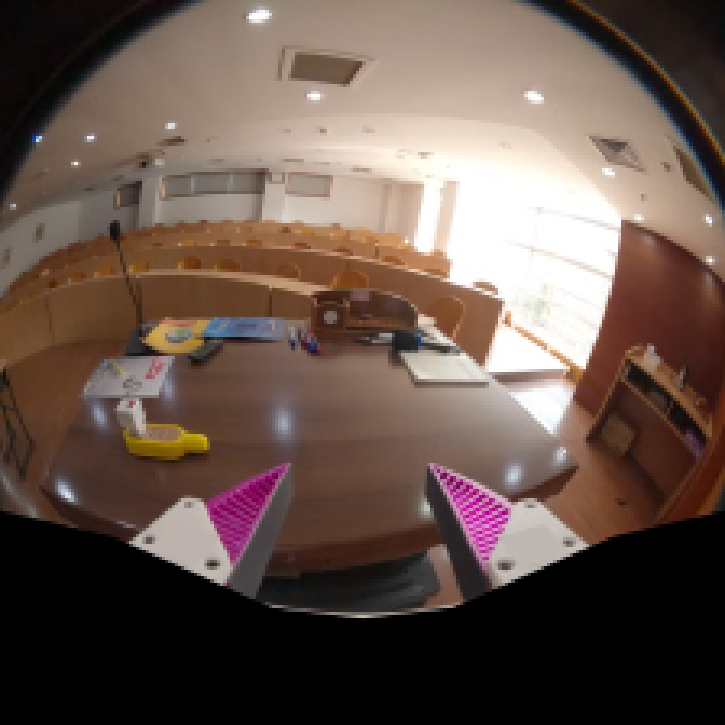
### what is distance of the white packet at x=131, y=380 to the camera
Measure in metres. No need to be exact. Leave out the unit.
0.55

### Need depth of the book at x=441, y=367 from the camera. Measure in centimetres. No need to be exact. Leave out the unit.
87

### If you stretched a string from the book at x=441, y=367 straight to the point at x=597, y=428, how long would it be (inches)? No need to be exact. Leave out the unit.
102

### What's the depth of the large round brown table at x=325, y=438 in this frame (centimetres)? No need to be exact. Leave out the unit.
53

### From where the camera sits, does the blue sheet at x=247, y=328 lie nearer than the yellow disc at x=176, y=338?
no

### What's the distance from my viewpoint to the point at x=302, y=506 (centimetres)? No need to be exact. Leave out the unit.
39

